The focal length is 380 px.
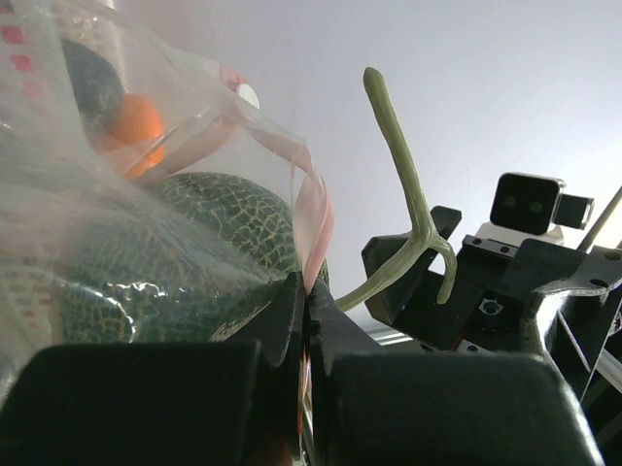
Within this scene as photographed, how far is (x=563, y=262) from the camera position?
0.742 ft

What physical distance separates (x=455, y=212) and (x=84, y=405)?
0.282m

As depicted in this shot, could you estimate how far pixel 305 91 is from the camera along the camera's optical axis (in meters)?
0.452

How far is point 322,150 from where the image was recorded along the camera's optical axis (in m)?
0.502

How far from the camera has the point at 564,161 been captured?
641 mm

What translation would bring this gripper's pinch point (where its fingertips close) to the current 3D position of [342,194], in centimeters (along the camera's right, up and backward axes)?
(4.6, 8.0, -40.2)

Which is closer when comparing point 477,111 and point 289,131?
point 289,131

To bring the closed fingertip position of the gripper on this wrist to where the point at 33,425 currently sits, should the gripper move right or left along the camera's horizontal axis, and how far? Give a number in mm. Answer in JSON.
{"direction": "left", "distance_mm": 21}

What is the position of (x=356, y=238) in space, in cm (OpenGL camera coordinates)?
(7.0, -0.3, -60.8)

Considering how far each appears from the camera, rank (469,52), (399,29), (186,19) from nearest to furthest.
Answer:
1. (186,19)
2. (399,29)
3. (469,52)

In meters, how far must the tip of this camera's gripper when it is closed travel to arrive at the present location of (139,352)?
0.115

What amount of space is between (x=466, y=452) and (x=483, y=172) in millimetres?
639

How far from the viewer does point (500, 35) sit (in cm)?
48.2

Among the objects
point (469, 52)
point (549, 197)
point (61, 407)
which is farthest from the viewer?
point (469, 52)

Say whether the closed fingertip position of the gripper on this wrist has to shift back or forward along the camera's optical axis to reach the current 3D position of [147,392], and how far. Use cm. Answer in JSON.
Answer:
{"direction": "back", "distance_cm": 11.4}

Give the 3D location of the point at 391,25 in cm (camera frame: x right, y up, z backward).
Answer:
(9.1, 24.5, -43.7)

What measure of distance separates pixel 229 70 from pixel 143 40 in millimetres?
89

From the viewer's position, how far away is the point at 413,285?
25.4cm

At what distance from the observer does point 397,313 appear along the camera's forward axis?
0.248 meters

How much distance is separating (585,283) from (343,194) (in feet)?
1.268

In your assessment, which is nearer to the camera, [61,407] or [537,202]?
[61,407]

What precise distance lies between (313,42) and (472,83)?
23.2 centimetres

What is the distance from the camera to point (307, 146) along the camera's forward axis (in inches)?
19.32

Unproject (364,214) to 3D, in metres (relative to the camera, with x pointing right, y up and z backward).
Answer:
(0.081, 0.035, -0.584)

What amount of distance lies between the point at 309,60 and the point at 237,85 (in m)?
0.088

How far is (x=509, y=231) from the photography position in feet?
0.932
